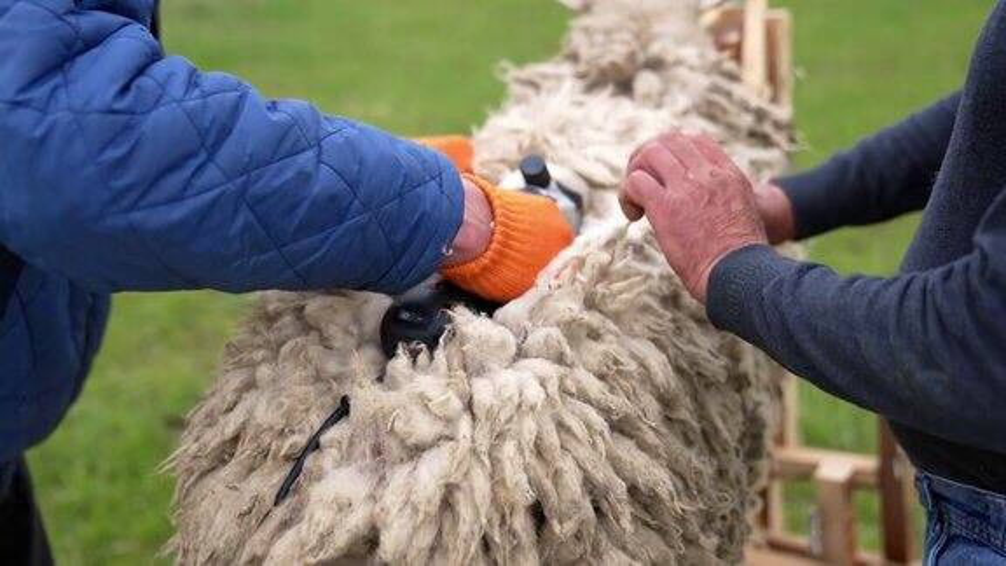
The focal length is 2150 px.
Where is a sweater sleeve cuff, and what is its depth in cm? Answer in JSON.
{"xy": [743, 287], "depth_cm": 193.6}
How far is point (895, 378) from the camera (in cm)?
182.9
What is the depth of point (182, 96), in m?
1.844
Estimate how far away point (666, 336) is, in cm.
219.6
